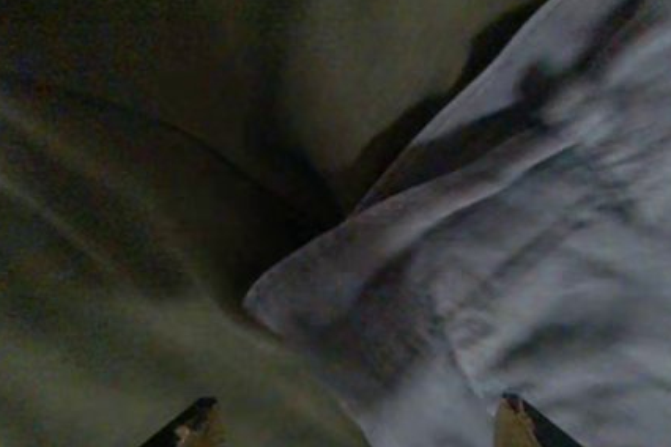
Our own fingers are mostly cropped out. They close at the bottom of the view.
Where is the fabric at (593, 258) left-right relative to the gripper fingers, and how far? -> 0.060 m to the right
From the tips of the fingers, how far forward along the approach axis is the fabric at (593, 258)? -> 0.046 m
